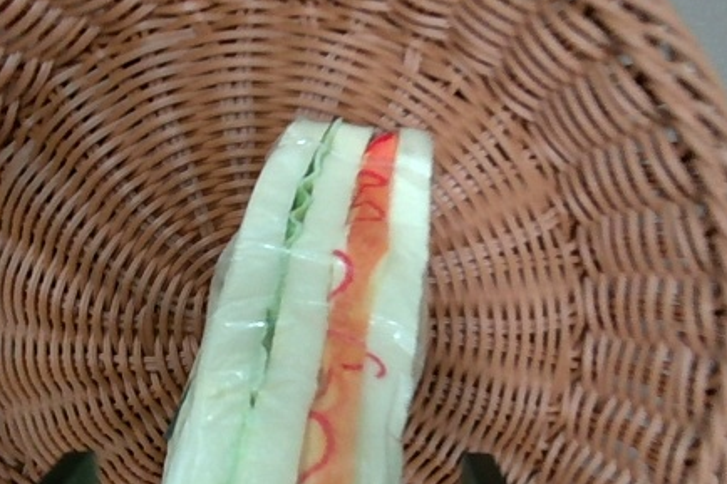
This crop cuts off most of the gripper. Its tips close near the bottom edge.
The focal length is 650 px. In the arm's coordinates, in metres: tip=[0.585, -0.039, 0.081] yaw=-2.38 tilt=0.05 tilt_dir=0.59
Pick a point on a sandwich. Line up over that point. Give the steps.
Sandwich: pixel (304, 419)
Going straight down, the gripper lands at: (284, 466)
Error right in the picture ≈ 0.007 m
Error up in the picture ≈ 0.021 m
Picture right, in the arm's axes = (cos(yaw), sin(yaw)) = (cos(-2.38), sin(-2.38)) = (-0.724, -0.690)
Picture up, in the arm's axes = (-sin(yaw), cos(yaw)) = (0.690, -0.724)
Move = error right × picture right + error up × picture up = 0.007 × (-0.724, -0.690) + 0.021 × (0.690, -0.724) = (0.009, -0.020) m
Goal = tip + move = (0.585, -0.039) + (0.009, -0.020) = (0.594, -0.059) m
Distance to move = √(0.009² + (-0.020)²) = 0.022 m
Lined up already (within 0.02 m)? 0.022 ≥ 0.02, so no
